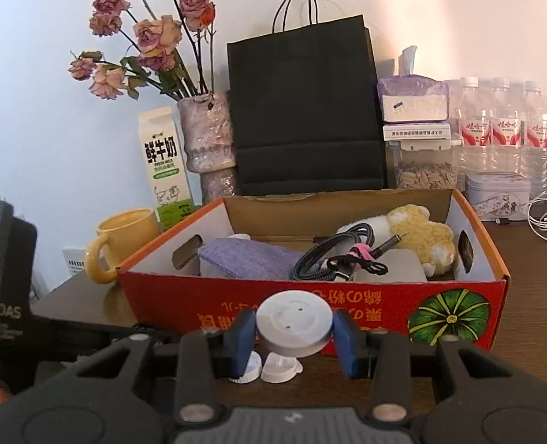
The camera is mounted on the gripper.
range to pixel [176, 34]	19.0 inches.
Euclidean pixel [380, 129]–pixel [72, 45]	39.1 inches.
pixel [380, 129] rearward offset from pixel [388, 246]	8.1 inches.
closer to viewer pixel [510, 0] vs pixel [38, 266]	Pixel [510, 0].
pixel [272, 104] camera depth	21.0 inches.
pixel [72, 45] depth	31.8 inches.
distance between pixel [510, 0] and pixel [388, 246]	22.4 inches.
